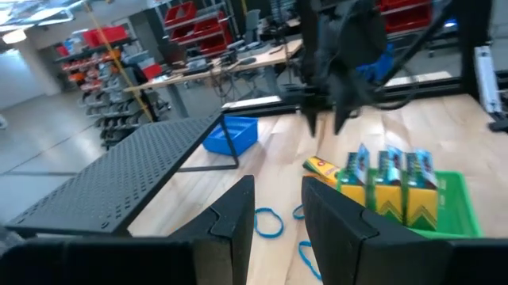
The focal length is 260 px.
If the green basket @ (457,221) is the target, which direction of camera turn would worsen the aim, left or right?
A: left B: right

A: left

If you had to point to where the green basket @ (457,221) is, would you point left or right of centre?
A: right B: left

A: right

